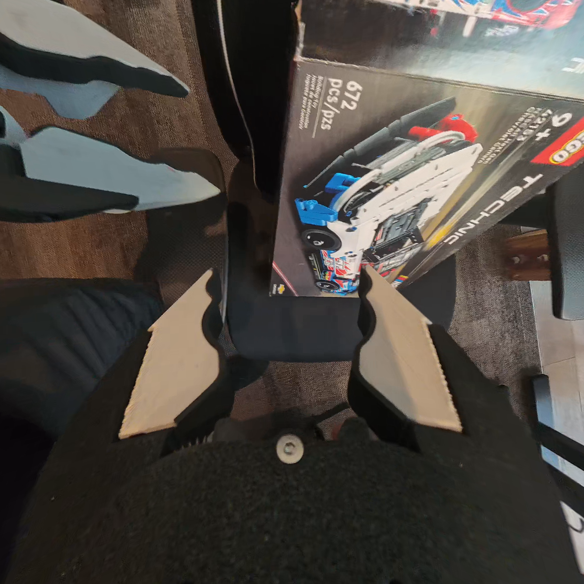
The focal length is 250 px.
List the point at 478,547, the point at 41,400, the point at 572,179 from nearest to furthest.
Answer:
1. the point at 478,547
2. the point at 41,400
3. the point at 572,179

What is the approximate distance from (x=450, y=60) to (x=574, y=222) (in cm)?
36.0

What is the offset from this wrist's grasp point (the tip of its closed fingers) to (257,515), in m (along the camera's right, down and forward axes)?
(-0.006, 0.053, -0.110)

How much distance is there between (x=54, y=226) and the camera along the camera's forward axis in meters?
0.890

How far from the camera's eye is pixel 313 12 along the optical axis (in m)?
0.131

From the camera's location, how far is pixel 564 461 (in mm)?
1154

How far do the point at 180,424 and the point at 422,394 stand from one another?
6.4cm

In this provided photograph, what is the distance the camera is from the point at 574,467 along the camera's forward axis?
1160 mm

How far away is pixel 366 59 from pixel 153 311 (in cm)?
37.2

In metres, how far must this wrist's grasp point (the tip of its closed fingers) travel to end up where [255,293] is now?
0.367

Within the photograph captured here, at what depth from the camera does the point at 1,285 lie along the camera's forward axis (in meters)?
0.273

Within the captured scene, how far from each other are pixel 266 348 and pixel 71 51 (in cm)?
48.0

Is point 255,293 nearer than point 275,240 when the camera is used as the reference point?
No

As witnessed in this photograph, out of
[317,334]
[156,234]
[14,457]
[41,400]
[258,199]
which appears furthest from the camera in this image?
[317,334]

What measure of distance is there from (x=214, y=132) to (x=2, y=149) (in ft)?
3.327

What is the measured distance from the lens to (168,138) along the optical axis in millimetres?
912

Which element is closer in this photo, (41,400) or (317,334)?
(41,400)

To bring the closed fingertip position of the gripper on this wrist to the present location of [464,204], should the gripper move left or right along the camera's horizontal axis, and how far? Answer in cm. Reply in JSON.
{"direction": "right", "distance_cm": 18.6}

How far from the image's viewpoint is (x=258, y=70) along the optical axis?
21.1cm

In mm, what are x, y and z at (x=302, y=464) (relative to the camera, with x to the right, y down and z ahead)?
(2, 36, 51)

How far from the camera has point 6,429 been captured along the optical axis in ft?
0.638

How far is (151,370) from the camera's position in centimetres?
7.3

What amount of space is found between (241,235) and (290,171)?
0.302 meters

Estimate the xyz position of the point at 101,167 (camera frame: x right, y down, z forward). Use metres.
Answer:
(-0.090, -0.059, 0.115)

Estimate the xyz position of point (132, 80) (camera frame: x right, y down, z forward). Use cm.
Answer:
(-9.2, -12.2, 14.1)

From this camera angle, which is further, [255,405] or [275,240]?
[255,405]

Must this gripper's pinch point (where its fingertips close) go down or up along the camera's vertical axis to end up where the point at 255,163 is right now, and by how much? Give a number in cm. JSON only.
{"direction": "up", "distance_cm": 18.6}
